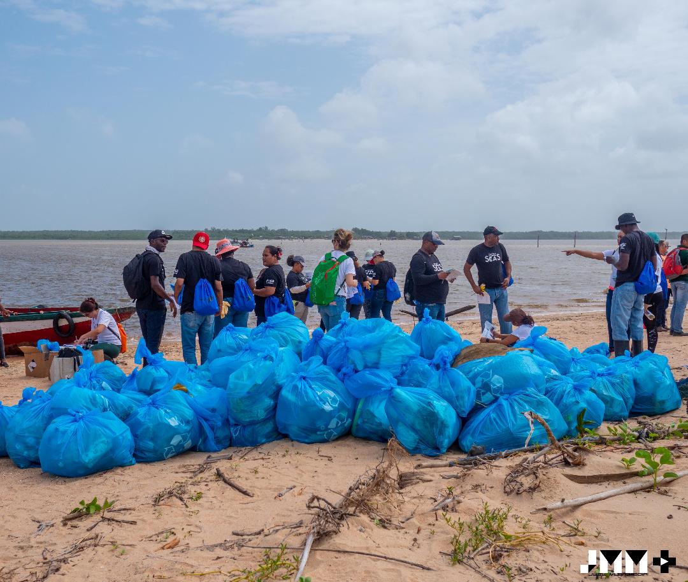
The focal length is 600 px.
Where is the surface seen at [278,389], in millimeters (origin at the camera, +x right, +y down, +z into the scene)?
(-464, 697, 4277)

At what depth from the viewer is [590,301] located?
64.9 feet

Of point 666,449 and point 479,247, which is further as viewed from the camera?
point 479,247

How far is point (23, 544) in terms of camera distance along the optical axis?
2.94 m

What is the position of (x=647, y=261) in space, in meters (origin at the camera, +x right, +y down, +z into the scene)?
(3.07, -0.30, 6.10)

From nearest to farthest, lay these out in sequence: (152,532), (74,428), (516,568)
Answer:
(516,568)
(152,532)
(74,428)

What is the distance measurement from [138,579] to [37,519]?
3.50ft

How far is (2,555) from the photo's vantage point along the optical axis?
282cm

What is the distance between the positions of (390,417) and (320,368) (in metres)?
0.64

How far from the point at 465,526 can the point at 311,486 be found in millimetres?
997

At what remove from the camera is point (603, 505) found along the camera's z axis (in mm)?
2932

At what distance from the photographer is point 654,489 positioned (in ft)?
10.1

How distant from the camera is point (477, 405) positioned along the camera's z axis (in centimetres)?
405

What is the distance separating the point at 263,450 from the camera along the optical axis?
13.6 feet

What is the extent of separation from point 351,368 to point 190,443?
123 cm

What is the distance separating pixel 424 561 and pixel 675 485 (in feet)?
4.90

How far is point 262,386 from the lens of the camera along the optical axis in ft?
13.8

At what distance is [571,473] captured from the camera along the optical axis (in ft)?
10.9

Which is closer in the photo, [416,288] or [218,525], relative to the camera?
[218,525]

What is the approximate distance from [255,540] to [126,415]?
6.37ft

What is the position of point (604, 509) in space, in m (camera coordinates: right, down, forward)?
(1.25, 1.04, 2.89)

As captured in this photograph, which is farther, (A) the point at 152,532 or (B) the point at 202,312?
(B) the point at 202,312

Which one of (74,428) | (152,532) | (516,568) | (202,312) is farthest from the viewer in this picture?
(202,312)
